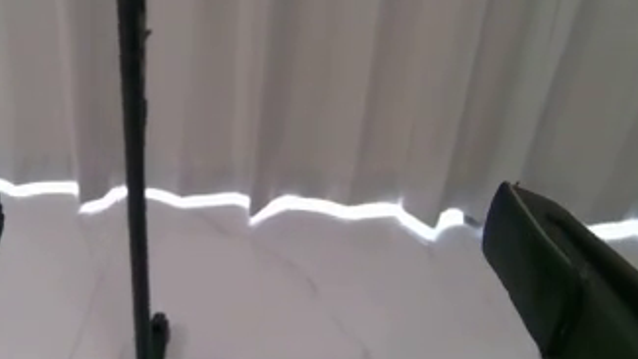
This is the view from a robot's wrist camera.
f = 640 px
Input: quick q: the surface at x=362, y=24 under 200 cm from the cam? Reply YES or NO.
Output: YES
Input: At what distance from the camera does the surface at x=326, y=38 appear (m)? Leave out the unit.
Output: 1.378
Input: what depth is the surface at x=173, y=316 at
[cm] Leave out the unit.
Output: 116.5
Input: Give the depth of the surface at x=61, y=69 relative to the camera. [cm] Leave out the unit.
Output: 131.8
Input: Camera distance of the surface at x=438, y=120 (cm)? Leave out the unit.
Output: 145.7
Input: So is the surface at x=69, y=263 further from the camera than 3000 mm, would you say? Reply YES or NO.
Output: NO
